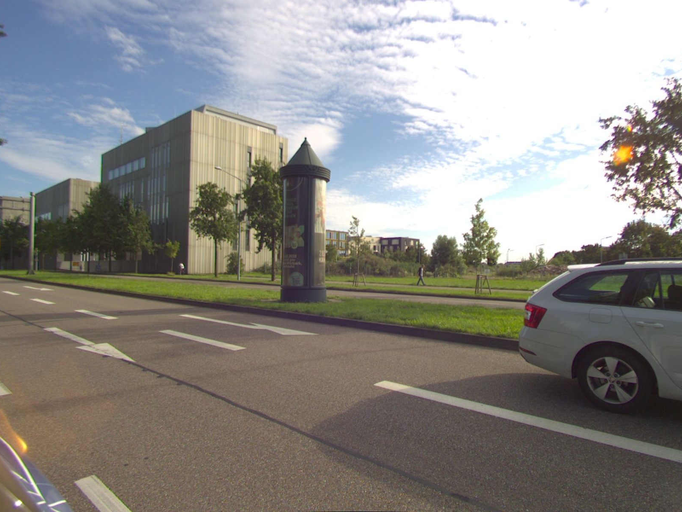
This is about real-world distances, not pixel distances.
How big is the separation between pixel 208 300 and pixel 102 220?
56.6m

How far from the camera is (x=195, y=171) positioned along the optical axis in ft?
209

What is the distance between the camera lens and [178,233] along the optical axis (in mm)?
64839

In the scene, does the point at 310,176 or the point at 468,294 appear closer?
the point at 310,176

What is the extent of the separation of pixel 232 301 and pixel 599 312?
11624 mm

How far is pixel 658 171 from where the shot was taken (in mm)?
19300

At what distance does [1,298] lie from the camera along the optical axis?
18.7 m

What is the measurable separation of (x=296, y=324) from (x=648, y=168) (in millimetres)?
16471

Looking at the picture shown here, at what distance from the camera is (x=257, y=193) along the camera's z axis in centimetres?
3815

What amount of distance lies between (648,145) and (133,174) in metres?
79.0

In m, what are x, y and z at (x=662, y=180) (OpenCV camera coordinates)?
(14.46, -3.29, 18.47)

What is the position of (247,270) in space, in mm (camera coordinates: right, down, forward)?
(-15079, 2270, 69713)

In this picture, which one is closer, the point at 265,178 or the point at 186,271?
the point at 265,178

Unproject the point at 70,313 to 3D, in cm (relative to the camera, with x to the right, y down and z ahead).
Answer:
(-798, 164, 1293)

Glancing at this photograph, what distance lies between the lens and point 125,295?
61.4 feet

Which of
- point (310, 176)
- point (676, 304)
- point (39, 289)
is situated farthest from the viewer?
point (39, 289)

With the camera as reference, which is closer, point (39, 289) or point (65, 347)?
point (65, 347)

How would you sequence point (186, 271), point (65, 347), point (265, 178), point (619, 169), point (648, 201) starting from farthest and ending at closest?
point (186, 271) > point (265, 178) > point (648, 201) > point (619, 169) > point (65, 347)

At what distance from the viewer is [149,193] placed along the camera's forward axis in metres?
72.6

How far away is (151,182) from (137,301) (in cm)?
6179

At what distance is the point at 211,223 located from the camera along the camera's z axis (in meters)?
43.0

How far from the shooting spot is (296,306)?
37.8 feet

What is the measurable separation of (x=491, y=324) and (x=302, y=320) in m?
4.58
